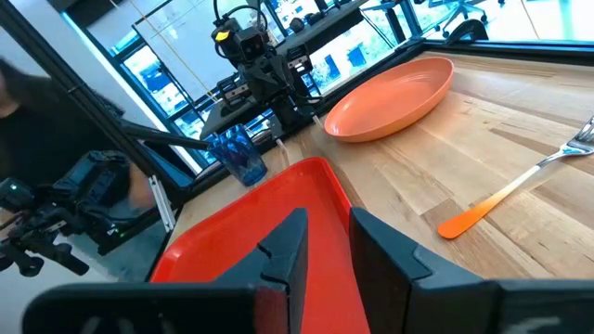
> how much do we shift the wrist sideways to center the fingers on the fork at (x=578, y=147)
Reply in plain English.
The lateral move that lines the hand up with the fork at (x=578, y=147) is 25.2 centimetres to the right.
> The fork at (x=578, y=147): still ahead of the fingertips after they advance 7 centimetres in the direction they face?
Yes.
